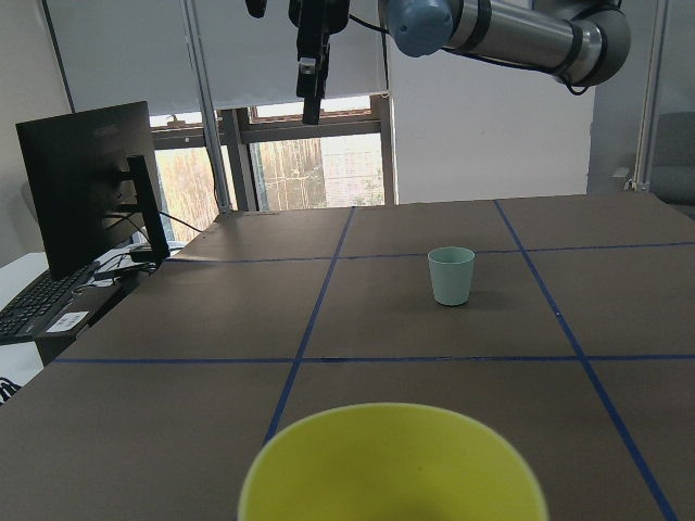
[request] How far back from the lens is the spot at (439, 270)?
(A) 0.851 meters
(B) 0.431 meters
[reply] A
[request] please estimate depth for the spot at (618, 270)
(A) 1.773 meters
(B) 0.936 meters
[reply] B
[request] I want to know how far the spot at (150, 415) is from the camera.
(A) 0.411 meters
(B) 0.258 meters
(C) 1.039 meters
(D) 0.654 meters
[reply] D
